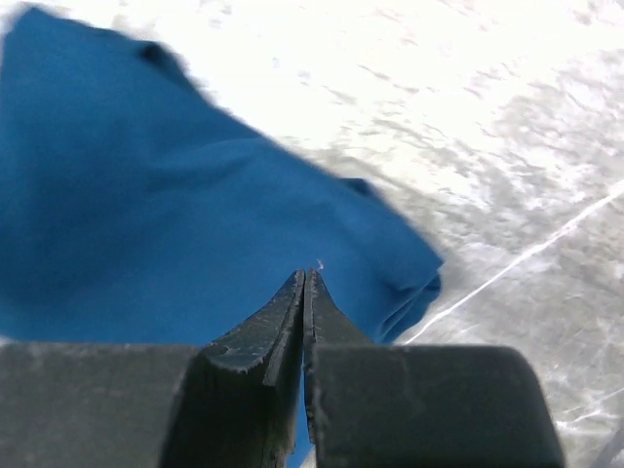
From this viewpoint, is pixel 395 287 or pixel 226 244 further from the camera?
pixel 226 244

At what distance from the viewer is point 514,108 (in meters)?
0.19

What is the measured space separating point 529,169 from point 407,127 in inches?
2.63

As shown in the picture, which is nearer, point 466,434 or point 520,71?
point 466,434

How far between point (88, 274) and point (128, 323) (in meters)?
0.04

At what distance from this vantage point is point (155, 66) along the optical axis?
8.17 inches

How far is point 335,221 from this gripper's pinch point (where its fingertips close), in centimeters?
4.9

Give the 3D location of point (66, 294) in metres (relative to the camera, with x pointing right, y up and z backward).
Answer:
(-0.144, -0.036, -0.217)

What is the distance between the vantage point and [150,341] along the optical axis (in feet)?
0.72

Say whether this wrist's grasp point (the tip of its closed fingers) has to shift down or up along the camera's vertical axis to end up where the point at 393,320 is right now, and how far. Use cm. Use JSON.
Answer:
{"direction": "down", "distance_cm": 2.7}

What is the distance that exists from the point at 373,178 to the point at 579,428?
0.609ft

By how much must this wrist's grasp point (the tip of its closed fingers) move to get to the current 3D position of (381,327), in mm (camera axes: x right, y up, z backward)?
(37, -30, -47)

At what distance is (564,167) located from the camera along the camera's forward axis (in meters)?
0.19

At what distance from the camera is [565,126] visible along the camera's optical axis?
190mm

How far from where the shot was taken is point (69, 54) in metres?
0.20

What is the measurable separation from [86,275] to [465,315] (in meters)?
0.22

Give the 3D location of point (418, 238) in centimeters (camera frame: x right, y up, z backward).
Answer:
(4.7, -0.3, -18.3)

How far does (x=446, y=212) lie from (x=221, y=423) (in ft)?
0.61

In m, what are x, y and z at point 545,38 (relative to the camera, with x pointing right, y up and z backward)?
(0.110, 0.094, -0.185)

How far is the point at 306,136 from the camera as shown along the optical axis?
21.2 centimetres

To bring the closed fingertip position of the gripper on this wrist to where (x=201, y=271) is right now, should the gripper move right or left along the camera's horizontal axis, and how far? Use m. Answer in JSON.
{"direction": "left", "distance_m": 0.061}

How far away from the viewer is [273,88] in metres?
0.21

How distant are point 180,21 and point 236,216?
11.3 cm

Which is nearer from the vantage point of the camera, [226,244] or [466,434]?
[466,434]

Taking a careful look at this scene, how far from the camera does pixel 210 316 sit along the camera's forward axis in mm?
214
